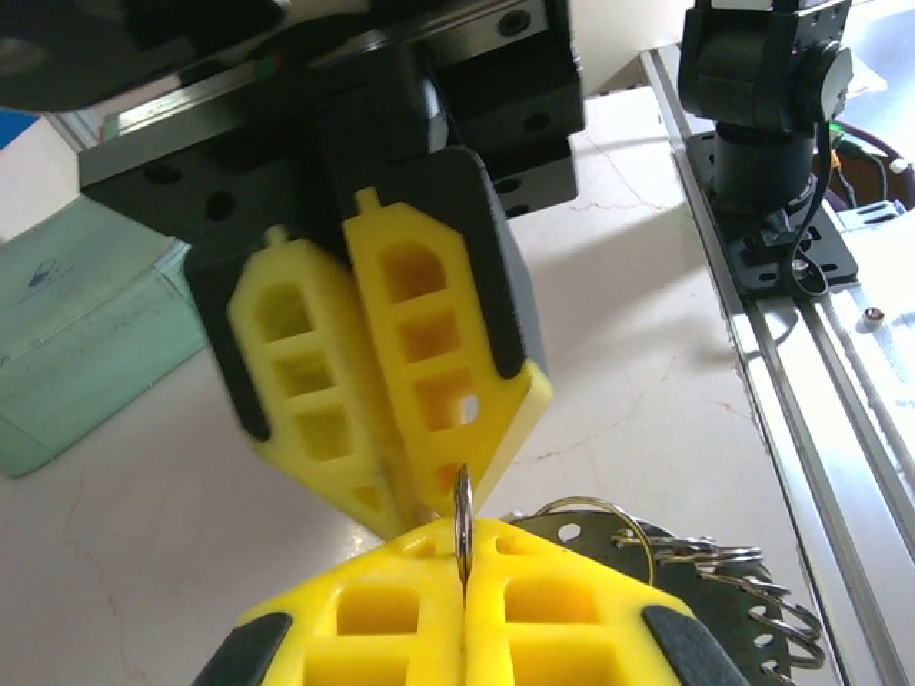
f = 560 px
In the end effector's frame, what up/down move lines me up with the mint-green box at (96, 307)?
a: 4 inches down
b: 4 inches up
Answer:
a
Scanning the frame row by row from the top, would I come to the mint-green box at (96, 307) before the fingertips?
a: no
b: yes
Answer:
b
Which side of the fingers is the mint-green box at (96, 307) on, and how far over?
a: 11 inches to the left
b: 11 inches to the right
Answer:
a
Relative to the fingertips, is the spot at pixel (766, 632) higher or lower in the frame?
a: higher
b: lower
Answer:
b
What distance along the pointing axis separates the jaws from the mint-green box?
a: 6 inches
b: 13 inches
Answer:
b
